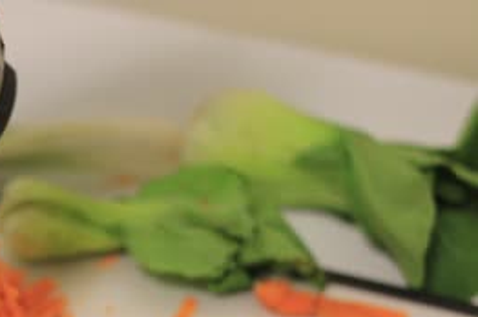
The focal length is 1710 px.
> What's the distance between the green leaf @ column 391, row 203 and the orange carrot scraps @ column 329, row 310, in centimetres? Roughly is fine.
about 6 cm
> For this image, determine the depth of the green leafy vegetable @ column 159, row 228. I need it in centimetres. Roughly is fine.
about 72 cm
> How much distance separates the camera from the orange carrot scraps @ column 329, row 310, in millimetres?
about 704 mm
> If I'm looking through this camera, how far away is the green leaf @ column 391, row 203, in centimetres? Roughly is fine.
about 73 cm
